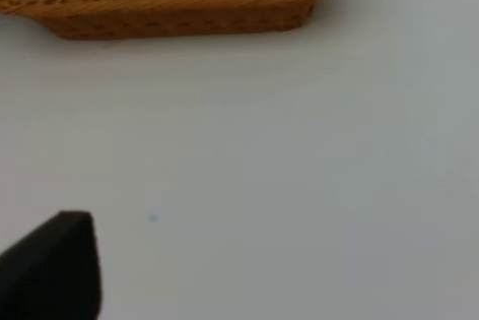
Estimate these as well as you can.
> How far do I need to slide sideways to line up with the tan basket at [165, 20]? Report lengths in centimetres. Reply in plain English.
To be in line with the tan basket at [165, 20], the fingertips should slide 12.0 centimetres to the left.
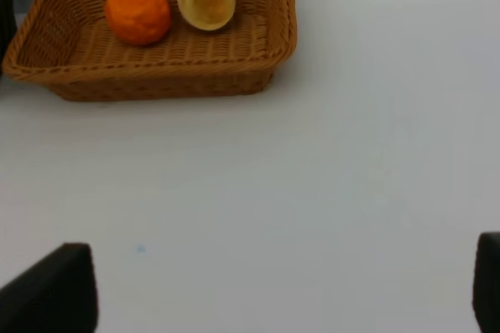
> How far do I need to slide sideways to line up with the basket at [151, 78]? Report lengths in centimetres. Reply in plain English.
To be in line with the basket at [151, 78], the fingertips should slide 11.5 centimetres to the left.
